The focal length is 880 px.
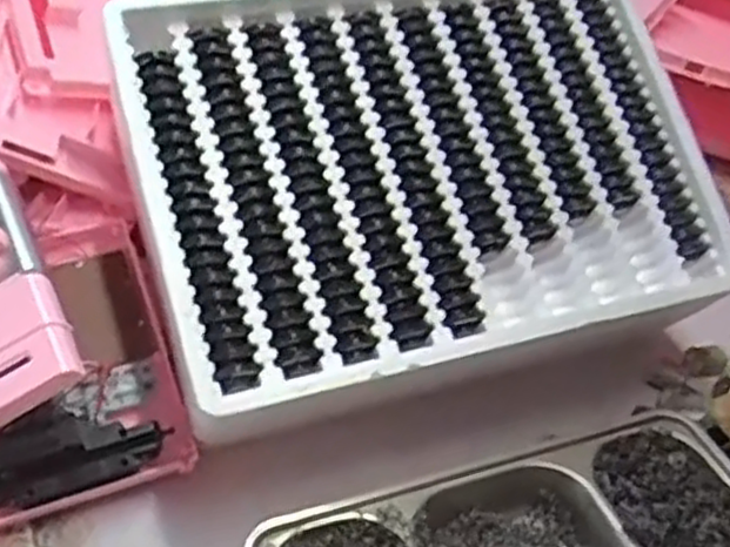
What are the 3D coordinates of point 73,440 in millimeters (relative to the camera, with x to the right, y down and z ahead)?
(-158, 91, 476)

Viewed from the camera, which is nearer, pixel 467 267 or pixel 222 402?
pixel 222 402

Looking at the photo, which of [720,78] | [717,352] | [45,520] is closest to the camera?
[45,520]

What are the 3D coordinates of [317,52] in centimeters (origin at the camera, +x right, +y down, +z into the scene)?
(-2.9, -13.7, 54.2)

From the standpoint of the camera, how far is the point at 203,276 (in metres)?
0.471

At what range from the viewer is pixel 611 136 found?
1.863 ft

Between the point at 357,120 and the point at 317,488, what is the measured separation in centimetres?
22.3

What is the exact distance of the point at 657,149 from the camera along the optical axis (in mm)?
573

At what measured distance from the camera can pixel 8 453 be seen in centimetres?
46.8

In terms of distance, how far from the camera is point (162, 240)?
18.13 inches

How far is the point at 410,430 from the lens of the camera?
1.831 ft

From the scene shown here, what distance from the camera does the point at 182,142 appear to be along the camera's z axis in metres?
0.500

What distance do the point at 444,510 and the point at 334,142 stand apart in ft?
0.746

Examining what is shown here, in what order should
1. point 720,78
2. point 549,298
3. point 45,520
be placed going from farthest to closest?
point 720,78 > point 549,298 > point 45,520

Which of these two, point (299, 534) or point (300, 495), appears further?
point (300, 495)

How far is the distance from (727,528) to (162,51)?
41.7cm

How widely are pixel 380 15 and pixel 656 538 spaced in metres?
0.353

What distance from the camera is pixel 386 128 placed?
0.531m

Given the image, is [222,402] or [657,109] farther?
[657,109]

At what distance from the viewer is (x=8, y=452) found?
0.468 m

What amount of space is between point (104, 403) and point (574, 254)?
29.2cm

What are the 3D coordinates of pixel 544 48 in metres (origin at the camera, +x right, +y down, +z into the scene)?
(0.120, -0.150, 0.584)

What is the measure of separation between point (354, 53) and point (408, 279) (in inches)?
5.95
